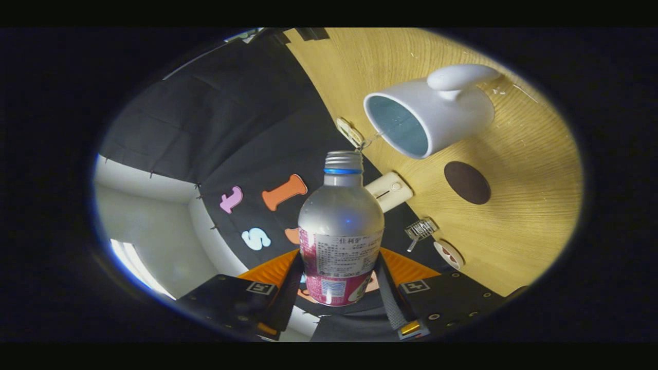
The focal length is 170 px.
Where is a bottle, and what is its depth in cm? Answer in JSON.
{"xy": [341, 215], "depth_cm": 10.3}
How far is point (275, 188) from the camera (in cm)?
106.4
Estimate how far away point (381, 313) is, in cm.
82.2
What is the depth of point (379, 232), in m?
0.11
